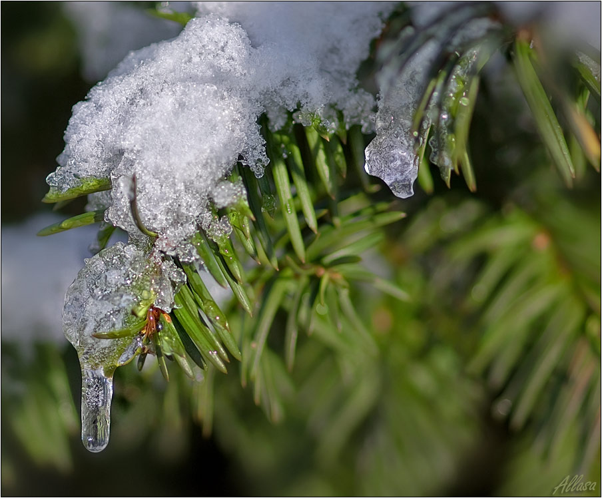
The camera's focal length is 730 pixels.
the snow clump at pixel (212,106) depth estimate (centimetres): 11
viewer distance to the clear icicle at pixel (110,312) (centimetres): 10
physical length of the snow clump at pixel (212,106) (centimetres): 6
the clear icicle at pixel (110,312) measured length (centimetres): 3
